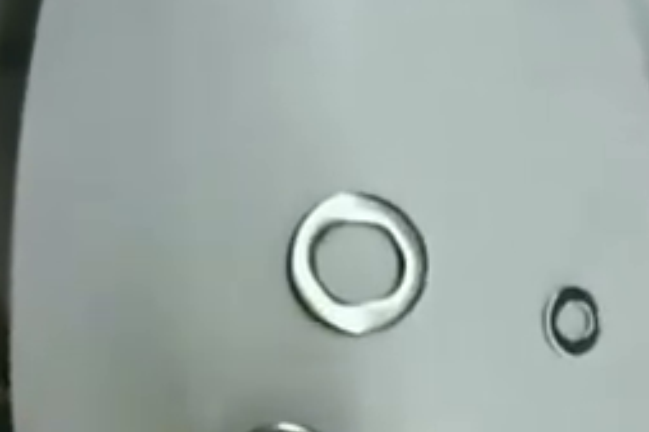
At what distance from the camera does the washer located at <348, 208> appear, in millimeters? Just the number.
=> 139
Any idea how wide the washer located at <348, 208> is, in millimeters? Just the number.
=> 36
